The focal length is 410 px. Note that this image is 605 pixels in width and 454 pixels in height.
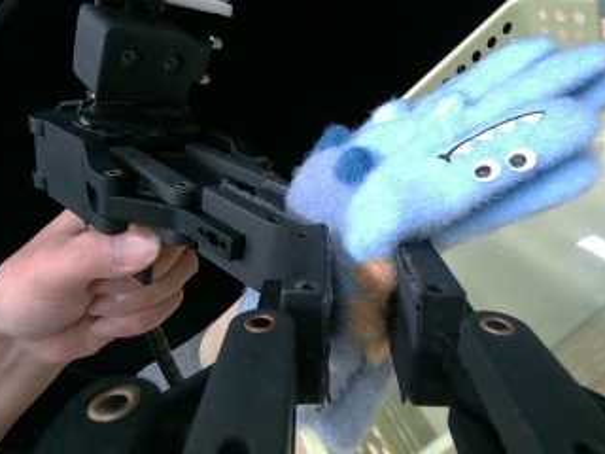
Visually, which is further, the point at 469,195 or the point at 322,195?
the point at 322,195

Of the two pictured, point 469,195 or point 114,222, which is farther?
point 114,222

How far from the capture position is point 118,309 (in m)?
0.196

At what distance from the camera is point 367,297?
88 mm

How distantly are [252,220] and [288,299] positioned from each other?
48 millimetres

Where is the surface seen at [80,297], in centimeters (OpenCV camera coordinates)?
(-9.7, 3.1, 18.1)

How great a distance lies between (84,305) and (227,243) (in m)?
0.110

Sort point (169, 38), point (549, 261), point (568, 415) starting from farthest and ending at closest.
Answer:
point (549, 261) > point (169, 38) > point (568, 415)

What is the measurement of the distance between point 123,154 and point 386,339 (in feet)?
0.360

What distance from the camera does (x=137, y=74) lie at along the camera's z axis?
6.98 inches

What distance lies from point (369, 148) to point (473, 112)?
0.99 inches

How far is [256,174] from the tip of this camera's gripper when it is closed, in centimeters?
6.5

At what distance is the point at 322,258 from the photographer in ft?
0.262

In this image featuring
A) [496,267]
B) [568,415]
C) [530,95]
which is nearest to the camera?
[568,415]

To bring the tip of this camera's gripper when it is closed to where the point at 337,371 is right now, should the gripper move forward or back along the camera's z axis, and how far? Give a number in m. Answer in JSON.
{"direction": "back", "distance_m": 0.019}

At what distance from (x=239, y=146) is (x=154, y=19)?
66mm

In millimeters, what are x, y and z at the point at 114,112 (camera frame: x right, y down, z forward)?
(-77, -47, 170)

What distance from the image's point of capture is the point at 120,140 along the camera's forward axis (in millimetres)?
157

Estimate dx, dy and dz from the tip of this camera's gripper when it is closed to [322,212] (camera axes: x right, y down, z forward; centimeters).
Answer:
(-0.7, -1.0, -0.7)

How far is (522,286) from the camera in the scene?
0.257 m

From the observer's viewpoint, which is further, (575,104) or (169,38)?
(169,38)

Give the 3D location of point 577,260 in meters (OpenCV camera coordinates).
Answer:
(0.168, 0.020, 0.245)

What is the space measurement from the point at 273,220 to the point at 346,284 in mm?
29

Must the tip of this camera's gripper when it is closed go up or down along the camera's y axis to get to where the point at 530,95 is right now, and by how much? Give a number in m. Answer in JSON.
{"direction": "up", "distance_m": 0.036}

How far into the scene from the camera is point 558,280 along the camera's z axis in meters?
0.245

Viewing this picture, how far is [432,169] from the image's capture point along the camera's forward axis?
0.283 feet

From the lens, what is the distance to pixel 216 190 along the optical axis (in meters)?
0.128
